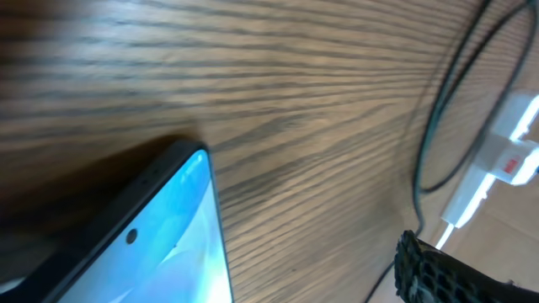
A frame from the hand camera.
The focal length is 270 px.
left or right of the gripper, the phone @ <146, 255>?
Left for the phone @ <146, 255>.
